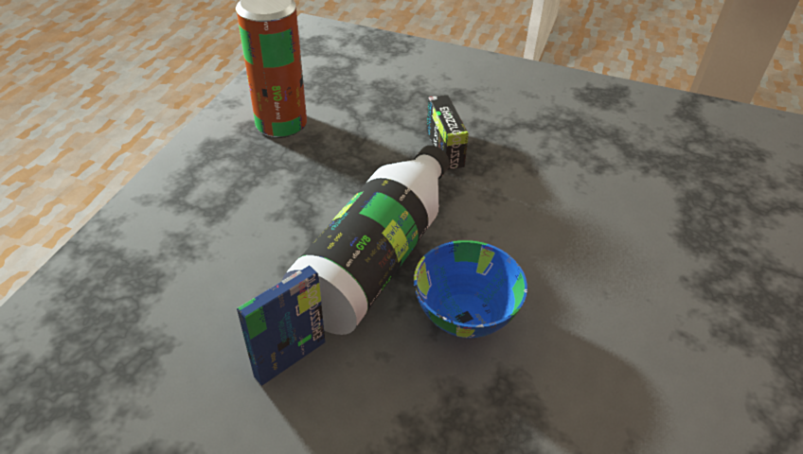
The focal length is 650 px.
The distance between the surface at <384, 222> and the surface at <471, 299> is 9.3 centimetres.
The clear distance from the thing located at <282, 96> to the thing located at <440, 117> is 12.4 centimetres.
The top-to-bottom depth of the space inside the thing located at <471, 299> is 3.9 centimetres.
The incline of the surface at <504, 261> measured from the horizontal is 77 deg.
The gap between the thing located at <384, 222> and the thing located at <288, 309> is 0.6 centimetres.
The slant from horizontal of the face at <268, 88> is 90 deg.
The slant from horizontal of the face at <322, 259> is 7 deg.
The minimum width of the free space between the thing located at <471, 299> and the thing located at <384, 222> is 1.8 centimetres.
